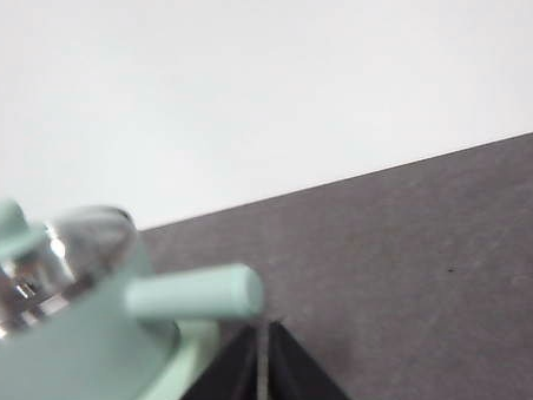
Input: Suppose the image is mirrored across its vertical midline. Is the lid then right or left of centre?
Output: right
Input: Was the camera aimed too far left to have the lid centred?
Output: no
